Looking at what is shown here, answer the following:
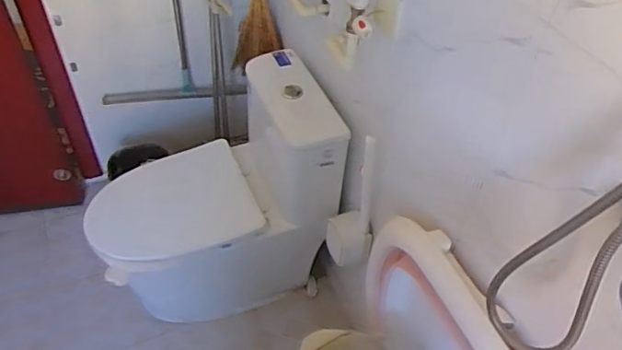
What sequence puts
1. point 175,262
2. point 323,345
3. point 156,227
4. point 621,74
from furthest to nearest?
point 156,227 → point 175,262 → point 323,345 → point 621,74

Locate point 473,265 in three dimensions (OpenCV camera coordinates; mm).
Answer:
(312, 174, 1004)

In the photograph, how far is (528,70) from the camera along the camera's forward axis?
74.8 cm

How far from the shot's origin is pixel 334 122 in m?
1.362

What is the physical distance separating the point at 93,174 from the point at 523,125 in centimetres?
168.8

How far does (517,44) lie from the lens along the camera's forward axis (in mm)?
751

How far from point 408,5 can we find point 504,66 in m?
0.278

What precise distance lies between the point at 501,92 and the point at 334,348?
0.677 meters

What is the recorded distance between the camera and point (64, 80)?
1747 millimetres

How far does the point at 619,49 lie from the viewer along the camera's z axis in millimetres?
609

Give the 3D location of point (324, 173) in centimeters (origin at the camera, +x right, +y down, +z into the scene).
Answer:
(3.6, -0.4, 140.4)

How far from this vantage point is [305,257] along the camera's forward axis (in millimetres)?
1639

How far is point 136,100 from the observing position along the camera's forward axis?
6.309ft

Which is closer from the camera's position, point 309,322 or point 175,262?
point 175,262

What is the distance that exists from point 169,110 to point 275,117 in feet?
2.438

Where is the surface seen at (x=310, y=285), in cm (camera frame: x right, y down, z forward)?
(-0.2, 38.0, 179.1)

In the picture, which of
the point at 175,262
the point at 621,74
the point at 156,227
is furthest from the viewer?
the point at 156,227

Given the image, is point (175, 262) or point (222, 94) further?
point (222, 94)

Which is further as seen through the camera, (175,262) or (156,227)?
(156,227)

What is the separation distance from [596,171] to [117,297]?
1.449 meters

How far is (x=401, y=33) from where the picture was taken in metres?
1.041

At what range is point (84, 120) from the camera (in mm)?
1858

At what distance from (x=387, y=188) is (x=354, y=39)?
39.5cm
